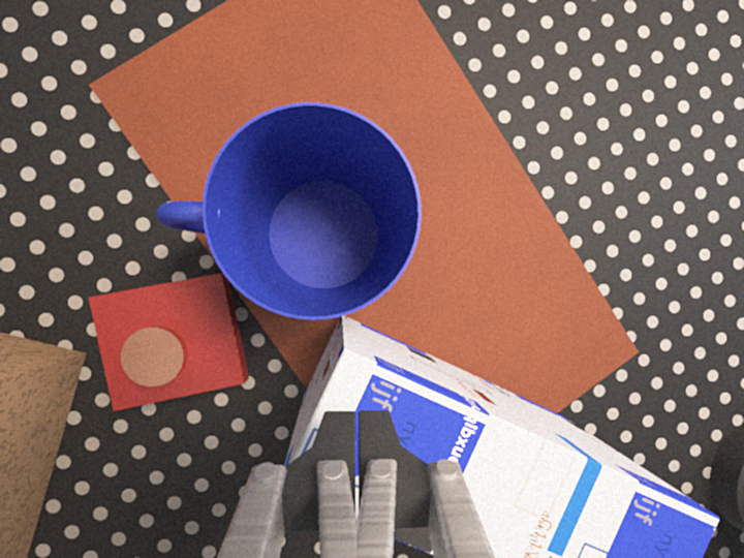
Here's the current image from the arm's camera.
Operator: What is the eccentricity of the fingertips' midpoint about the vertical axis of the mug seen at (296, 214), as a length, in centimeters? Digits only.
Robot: 7.2
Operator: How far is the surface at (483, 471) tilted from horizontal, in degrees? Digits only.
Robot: 0
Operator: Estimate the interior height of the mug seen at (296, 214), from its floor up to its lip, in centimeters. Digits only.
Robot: 9.4
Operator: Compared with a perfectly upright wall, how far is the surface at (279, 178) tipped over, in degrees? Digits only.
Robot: 7
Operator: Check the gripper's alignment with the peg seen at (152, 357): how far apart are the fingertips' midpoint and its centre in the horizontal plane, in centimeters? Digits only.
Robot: 11.9
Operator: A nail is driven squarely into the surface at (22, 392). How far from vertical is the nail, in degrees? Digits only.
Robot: 90
